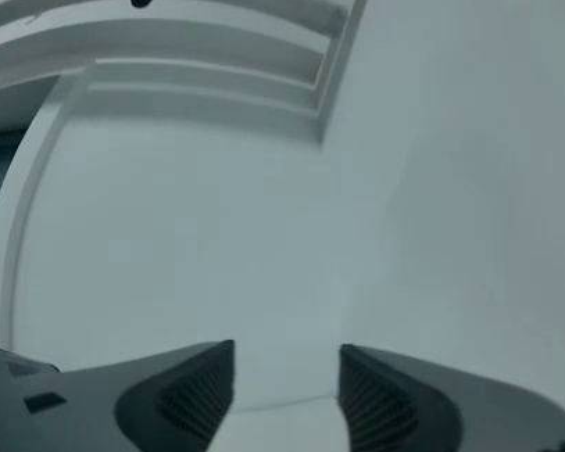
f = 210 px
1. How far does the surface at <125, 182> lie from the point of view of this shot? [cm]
51.1
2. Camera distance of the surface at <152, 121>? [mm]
585
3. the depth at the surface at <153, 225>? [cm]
50.6
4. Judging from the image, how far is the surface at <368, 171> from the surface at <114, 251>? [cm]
68.2
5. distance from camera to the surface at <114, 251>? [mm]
455
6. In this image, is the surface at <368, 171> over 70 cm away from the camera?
no
